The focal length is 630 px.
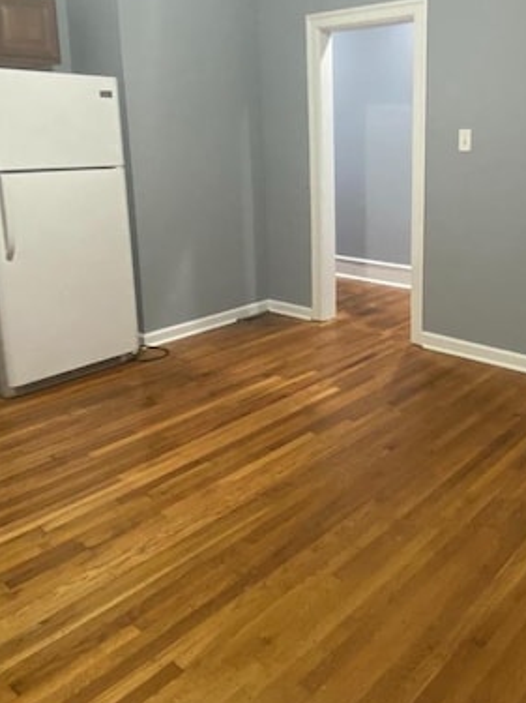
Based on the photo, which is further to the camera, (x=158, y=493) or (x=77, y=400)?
(x=77, y=400)

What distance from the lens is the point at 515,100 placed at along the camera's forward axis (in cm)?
297

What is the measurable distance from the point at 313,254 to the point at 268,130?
911 millimetres

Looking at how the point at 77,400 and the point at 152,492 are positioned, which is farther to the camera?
the point at 77,400

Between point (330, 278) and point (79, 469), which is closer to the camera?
point (79, 469)

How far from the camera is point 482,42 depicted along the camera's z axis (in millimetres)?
3007

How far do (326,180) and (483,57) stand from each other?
1.35m

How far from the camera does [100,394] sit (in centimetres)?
351

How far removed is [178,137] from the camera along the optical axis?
3.92m

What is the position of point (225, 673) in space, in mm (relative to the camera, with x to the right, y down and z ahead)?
(-68, 778, 1733)

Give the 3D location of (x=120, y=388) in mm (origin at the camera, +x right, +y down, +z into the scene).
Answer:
(-705, 158, 3567)

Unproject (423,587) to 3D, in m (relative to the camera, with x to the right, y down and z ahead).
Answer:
(0.49, 0.68, 1.91)

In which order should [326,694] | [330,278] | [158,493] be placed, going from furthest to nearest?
[330,278] > [158,493] > [326,694]

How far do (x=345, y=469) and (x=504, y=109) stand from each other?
2004mm

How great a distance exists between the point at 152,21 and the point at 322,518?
2.94 metres

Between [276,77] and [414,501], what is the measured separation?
9.86 ft

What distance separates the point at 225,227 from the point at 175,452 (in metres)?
1.94

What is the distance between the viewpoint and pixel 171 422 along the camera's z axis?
3112 mm

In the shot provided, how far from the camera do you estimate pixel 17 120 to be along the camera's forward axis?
318cm

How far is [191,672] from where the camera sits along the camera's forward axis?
5.76 ft

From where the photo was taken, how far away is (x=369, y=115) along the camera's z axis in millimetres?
5082

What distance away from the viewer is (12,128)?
3.17 meters

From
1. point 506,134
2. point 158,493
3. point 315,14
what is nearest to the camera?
point 158,493
